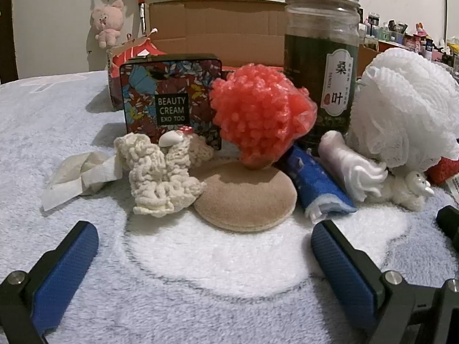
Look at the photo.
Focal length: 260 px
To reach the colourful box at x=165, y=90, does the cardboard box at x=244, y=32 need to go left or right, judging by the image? left
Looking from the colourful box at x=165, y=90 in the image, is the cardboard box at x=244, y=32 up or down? up
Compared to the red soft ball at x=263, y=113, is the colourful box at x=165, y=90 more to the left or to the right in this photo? left
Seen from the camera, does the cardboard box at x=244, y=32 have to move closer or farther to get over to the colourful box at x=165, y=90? closer
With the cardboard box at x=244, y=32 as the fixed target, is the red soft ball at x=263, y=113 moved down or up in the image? up
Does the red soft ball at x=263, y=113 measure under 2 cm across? no
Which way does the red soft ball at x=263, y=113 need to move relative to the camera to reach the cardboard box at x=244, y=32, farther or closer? farther
